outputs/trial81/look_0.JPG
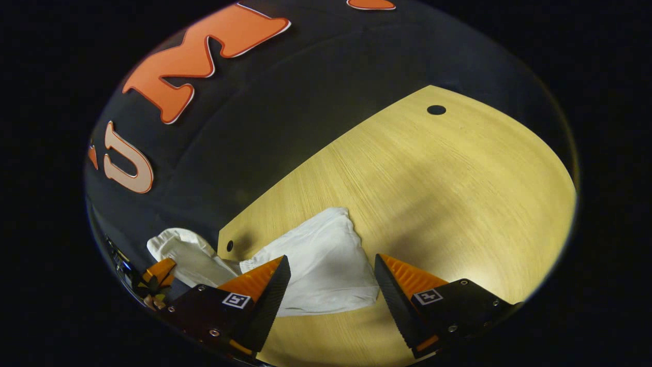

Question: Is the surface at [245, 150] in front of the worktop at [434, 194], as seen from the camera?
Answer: no

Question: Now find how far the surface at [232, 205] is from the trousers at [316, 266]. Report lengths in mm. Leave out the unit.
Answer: 497

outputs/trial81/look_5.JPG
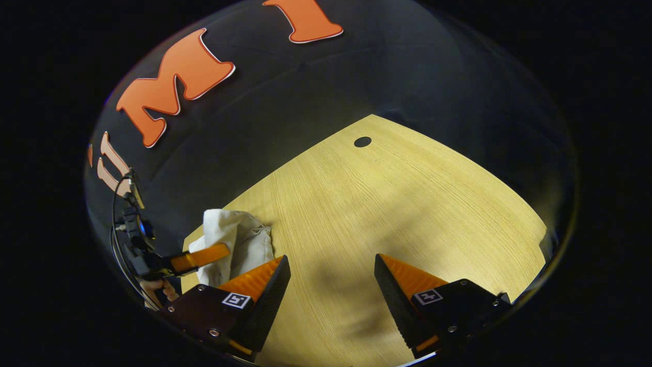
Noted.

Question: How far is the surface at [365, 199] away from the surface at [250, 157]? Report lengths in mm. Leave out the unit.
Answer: 417

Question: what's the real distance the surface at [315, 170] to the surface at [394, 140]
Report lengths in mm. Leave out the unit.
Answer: 244

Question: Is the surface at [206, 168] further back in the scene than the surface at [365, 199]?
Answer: yes

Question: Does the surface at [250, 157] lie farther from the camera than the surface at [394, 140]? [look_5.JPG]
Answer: yes

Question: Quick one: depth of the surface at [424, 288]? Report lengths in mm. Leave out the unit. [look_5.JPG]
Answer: 72

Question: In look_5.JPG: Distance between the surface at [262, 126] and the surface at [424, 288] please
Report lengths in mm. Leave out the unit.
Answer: 552

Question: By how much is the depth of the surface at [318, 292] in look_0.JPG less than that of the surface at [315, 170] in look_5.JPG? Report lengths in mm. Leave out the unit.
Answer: 270

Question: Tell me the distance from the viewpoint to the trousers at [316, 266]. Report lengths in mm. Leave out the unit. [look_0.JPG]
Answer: 245

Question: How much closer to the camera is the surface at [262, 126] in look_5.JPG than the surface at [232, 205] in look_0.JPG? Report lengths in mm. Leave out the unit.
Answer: 115

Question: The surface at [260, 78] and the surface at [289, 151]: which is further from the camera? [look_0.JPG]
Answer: surface at [289, 151]

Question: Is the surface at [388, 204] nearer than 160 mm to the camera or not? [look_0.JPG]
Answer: no

